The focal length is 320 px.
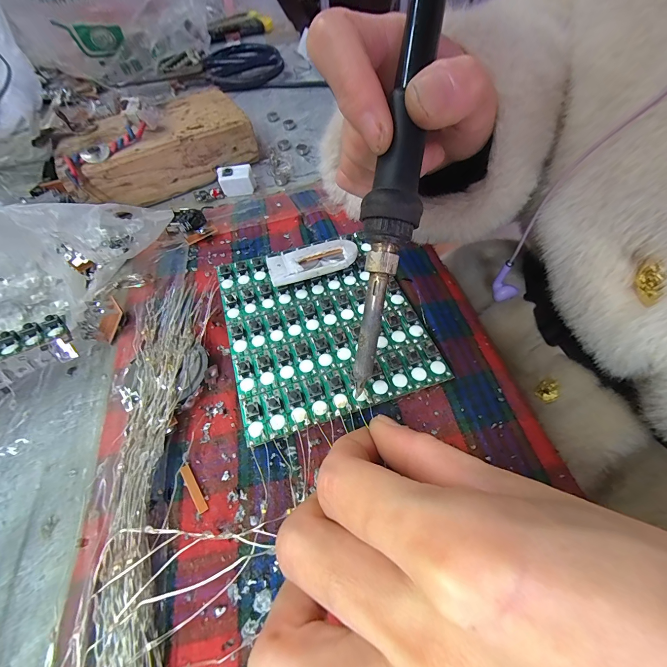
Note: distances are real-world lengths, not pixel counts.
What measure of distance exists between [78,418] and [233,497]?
95mm

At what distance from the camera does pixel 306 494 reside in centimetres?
13.4

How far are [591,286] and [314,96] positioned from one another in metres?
0.36

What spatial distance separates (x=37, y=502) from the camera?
14.1 cm

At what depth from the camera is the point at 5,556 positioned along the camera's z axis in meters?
0.13

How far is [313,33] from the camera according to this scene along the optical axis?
112 millimetres

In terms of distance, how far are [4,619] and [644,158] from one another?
29.5 cm

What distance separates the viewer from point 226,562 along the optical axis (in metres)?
0.12

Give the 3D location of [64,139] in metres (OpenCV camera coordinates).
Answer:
(-0.204, -0.147, 0.244)

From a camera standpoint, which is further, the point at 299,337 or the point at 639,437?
the point at 639,437

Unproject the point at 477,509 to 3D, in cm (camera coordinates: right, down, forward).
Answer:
(2.9, 3.5, 6.4)

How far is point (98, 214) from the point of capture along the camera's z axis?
18.8 cm

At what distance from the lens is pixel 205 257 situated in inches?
8.62

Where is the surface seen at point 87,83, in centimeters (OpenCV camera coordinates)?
(-29.5, -29.9, 38.4)

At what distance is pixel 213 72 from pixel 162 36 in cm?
9.1

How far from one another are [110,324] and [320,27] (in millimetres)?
171

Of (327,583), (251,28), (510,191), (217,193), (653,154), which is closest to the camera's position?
(327,583)

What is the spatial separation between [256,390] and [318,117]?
0.32 meters

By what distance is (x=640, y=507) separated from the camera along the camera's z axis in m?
0.19

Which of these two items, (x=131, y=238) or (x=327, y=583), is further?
(x=131, y=238)

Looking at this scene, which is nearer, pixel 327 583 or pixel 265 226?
pixel 327 583

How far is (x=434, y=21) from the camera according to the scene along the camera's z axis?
116 mm

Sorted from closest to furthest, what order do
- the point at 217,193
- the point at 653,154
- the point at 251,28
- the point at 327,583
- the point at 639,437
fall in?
1. the point at 327,583
2. the point at 653,154
3. the point at 639,437
4. the point at 217,193
5. the point at 251,28
